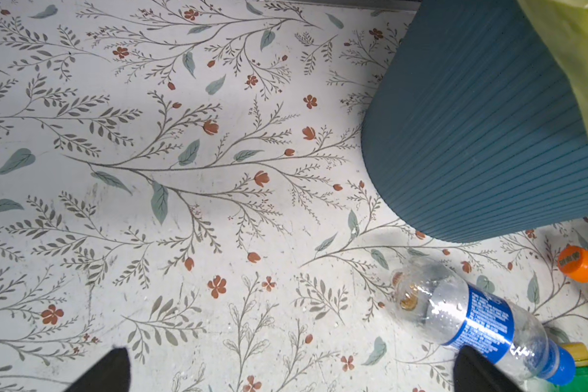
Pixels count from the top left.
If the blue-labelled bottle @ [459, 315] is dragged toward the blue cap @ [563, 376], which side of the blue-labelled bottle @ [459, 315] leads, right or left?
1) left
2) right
2
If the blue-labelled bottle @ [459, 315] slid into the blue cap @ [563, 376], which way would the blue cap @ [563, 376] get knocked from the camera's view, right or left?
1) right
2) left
1
